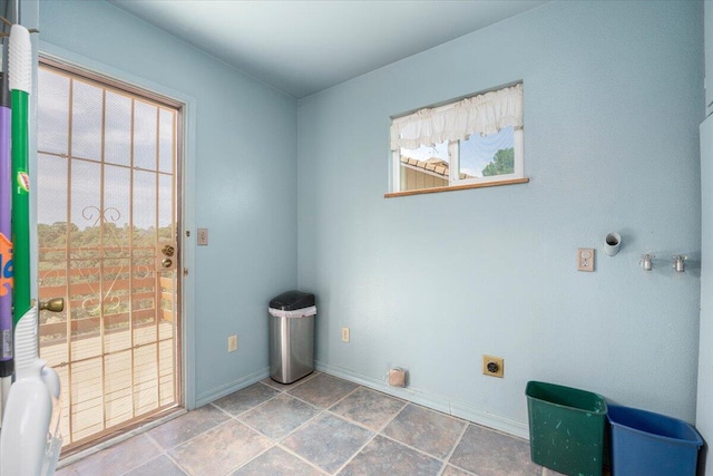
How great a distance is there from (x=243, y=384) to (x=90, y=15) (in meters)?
2.38

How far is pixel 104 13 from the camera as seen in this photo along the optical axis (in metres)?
1.64

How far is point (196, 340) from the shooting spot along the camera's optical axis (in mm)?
2039

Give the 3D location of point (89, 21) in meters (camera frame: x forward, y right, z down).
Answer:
(1.59, -1.36, -1.10)

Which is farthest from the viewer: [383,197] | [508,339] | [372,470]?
[383,197]

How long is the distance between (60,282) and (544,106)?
2.68m

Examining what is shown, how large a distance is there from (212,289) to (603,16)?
8.82ft

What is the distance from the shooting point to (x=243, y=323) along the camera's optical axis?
2.32 meters

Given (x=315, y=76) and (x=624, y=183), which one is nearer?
(x=624, y=183)

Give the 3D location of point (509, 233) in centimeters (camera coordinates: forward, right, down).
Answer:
(179, 88, -3)

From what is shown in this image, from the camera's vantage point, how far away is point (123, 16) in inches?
67.3

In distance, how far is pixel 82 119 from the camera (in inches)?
64.7

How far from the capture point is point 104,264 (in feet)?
5.65

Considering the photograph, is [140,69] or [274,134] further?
[274,134]

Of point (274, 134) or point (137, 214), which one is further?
point (274, 134)

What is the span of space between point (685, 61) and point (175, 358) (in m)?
3.11

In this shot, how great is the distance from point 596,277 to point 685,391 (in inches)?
22.6

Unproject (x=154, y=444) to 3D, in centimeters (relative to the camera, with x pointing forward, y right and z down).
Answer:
(166, -107, 109)

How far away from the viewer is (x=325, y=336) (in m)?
2.59

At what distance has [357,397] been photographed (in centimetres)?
218

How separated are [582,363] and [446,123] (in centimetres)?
157

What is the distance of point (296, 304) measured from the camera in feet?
7.84

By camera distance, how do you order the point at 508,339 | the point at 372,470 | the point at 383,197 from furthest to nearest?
the point at 383,197 > the point at 508,339 > the point at 372,470
